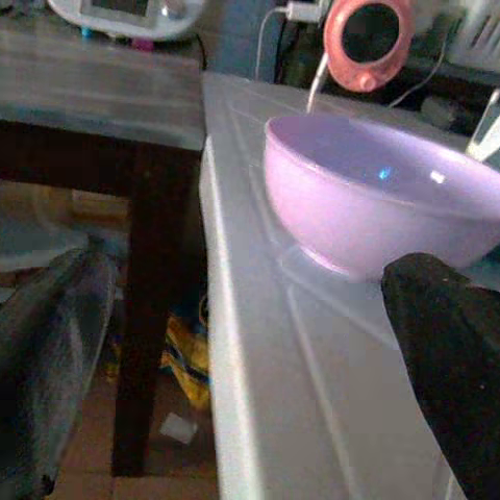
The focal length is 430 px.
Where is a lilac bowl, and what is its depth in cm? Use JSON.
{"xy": [367, 193], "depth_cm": 17.8}
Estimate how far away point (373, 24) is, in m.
0.619
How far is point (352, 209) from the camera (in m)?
0.188
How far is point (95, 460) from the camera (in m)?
0.812
